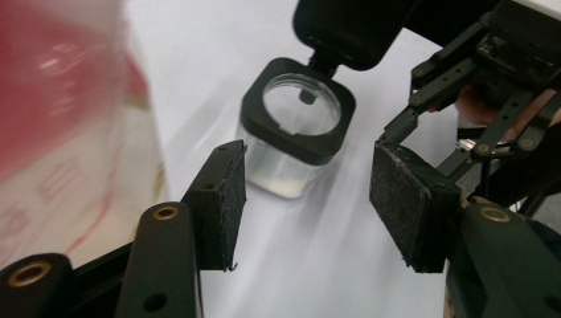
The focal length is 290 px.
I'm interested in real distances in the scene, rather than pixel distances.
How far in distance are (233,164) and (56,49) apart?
0.283 metres

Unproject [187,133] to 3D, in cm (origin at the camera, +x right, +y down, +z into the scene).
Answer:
(-8.3, -2.3, 25.9)

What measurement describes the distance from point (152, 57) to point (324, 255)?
25.4cm

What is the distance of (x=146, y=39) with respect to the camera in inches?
11.85

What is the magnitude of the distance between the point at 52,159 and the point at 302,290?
0.217 meters

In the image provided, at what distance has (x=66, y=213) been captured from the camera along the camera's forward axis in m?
0.205

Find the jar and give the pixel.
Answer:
(297, 125)

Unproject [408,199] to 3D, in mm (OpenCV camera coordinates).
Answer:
(37, 12, 81)

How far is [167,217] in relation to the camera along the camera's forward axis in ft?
0.228

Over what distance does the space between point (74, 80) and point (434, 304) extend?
0.370 metres

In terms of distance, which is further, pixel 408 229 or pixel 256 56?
pixel 256 56

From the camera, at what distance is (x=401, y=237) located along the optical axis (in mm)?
85

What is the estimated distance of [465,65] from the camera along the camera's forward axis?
198 millimetres

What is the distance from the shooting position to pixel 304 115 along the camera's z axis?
0.227 metres

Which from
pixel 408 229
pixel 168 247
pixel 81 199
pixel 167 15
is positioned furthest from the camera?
pixel 167 15

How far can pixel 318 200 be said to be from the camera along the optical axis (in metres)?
0.259

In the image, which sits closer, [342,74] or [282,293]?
[282,293]

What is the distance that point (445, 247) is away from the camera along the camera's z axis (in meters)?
0.075
